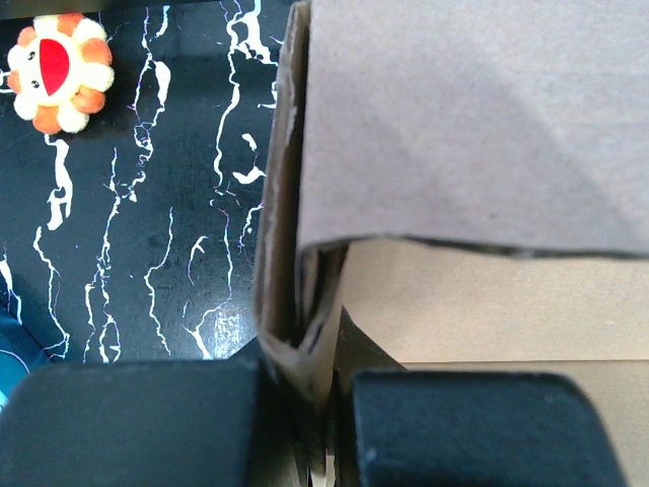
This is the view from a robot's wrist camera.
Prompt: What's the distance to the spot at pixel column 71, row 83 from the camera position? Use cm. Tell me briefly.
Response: Looks like 20.8 cm.

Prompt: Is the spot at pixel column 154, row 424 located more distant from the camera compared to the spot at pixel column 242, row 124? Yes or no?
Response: No

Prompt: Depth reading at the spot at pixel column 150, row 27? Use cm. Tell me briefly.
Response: Estimated at 23.2 cm.

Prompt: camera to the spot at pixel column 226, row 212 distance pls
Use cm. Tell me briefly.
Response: Close to 22.1 cm.

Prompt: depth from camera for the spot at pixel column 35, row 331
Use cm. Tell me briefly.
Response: 21.4 cm or so.

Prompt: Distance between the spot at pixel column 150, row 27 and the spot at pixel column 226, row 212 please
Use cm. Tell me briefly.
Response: Straight line: 12.2 cm.

